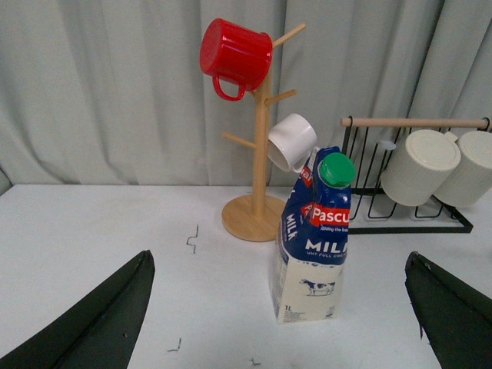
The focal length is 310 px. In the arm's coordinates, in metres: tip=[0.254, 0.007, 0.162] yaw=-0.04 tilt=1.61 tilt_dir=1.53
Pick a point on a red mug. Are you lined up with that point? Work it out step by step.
Red mug: pixel (236, 54)
Going straight down, the gripper lands: below the picture
Offset right in the picture ≈ -0.019 m
Offset up in the picture ≈ 0.305 m
Picture right, in the arm's axes = (cos(yaw), sin(yaw)) = (cos(-0.04), sin(-0.04)) = (0.999, -0.040)
Picture up, in the arm's axes = (-sin(yaw), cos(yaw)) = (0.040, 0.999)
Move = offset right * picture right + offset up * picture up = -0.019 * (0.999, -0.040) + 0.305 * (0.040, 0.999) = (-0.007, 0.305) m
New position = tip + move = (0.254, 0.007) + (-0.007, 0.305) = (0.247, 0.312) m
Length of the move = sqrt((-0.007)^2 + 0.305^2) = 0.305 m
Lined up (within 0.02 m)? 0.305 >= 0.02, so no
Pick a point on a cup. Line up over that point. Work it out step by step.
Cup: pixel (293, 138)
Going straight down, the gripper lands: below the picture
Offset right in the picture ≈ 0.067 m
Offset up in the picture ≈ 0.365 m
Picture right, in the arm's axes = (cos(yaw), sin(yaw)) = (cos(-0.04), sin(-0.04)) = (0.999, -0.040)
Picture up, in the arm's axes = (-sin(yaw), cos(yaw)) = (0.040, 0.999)
Move = offset right * picture right + offset up * picture up = 0.067 * (0.999, -0.040) + 0.365 * (0.040, 0.999) = (0.082, 0.362) m
New position = tip + move = (0.254, 0.007) + (0.082, 0.362) = (0.336, 0.369) m
Length of the move = sqrt(0.082^2 + 0.362^2) = 0.371 m
Already lined up (within 0.02 m)? 0.371 >= 0.02, so no
